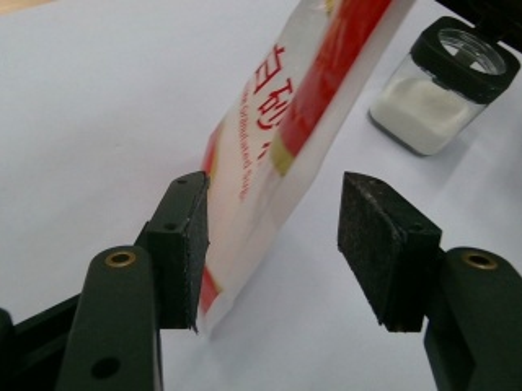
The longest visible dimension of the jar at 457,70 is 101 mm.
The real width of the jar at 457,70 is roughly 67 mm.
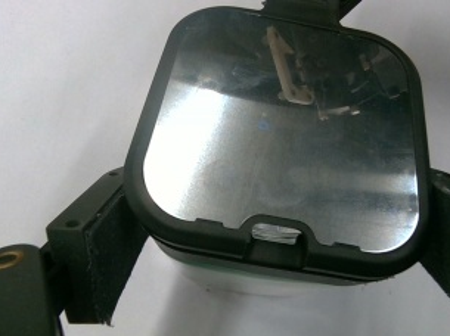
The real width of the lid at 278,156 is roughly 69 mm.
